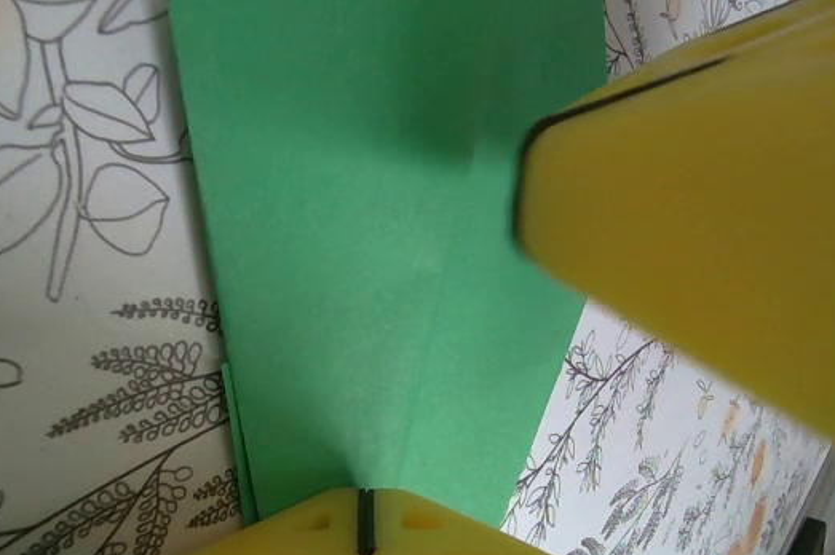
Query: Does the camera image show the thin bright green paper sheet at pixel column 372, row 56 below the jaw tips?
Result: No.
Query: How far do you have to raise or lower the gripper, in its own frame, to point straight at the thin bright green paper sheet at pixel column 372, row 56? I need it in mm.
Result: 64 millimeters up.
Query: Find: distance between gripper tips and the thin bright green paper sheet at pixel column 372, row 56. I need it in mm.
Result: 67 millimeters.
